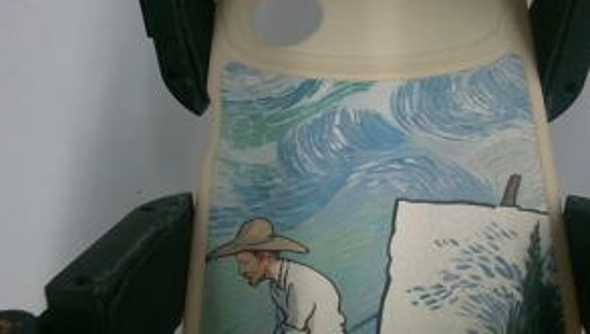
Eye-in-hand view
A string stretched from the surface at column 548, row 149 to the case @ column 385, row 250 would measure 4.0 cm.
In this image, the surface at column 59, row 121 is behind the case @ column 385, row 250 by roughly 15.7 cm.
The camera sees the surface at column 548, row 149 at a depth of 8.4 cm.
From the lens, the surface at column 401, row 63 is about 9.3 cm away.
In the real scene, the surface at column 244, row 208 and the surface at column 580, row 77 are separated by 8.5 cm, point to point.
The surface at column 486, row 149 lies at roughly 8.4 cm from the camera.
